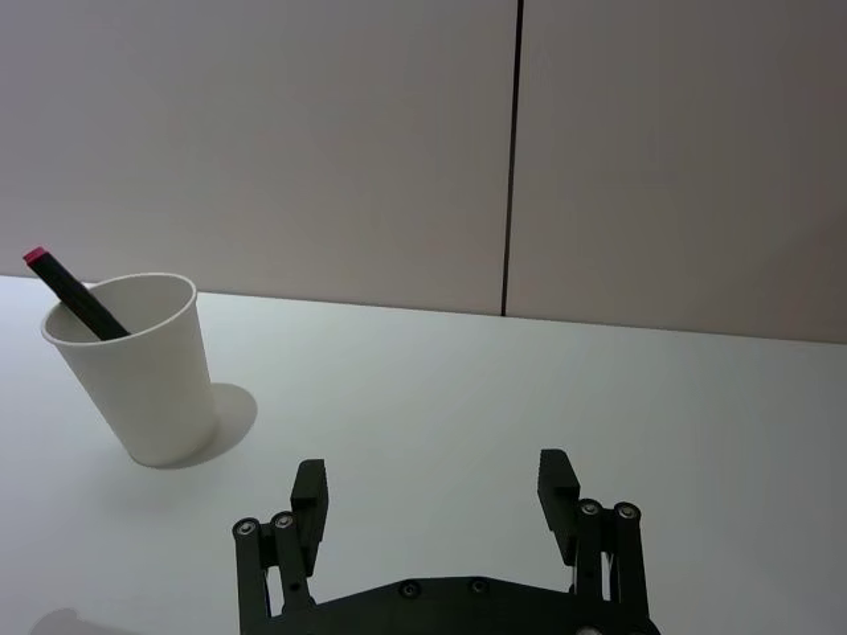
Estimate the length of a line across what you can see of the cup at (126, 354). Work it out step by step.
Real span ~ 13.0 cm
Endpoints: (114, 278), (145, 464)
Span in the image = sqrt((145 - 114)**2 + (464 - 278)**2) = 189 px
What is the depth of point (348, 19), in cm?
39.5
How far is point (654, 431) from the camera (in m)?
0.382
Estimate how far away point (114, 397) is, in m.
0.319
